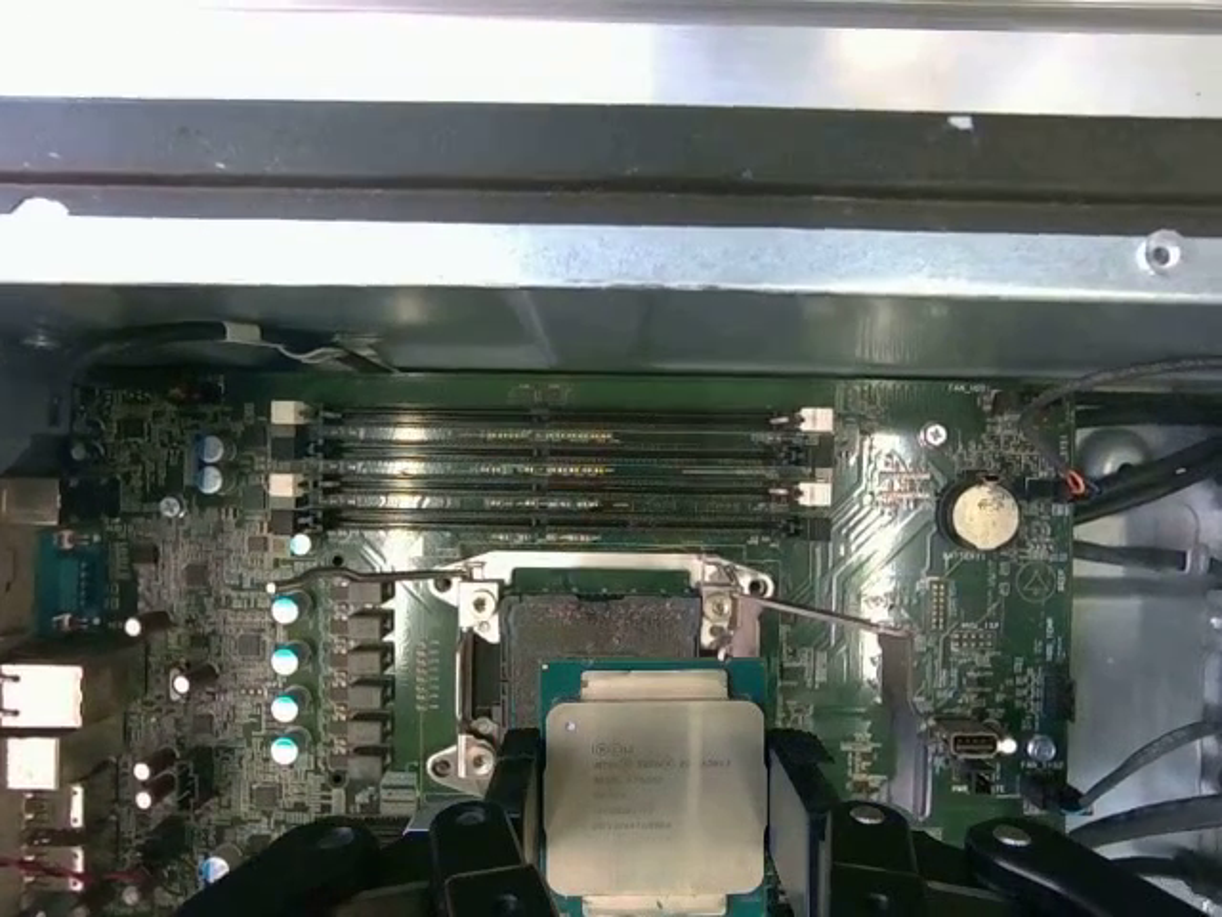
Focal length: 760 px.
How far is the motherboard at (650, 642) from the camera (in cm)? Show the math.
Real size ≈ 30.3 cm
Opposite edges: (39, 642), (1068, 642)
Apparent size = 1068 - 39 = 1029 px
Depth = focal length · real size / apparent size = 760 · 30.3 / 1029 = 22.4 cm
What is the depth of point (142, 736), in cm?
22.7
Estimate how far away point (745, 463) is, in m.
0.22
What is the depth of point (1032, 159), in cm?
7.6
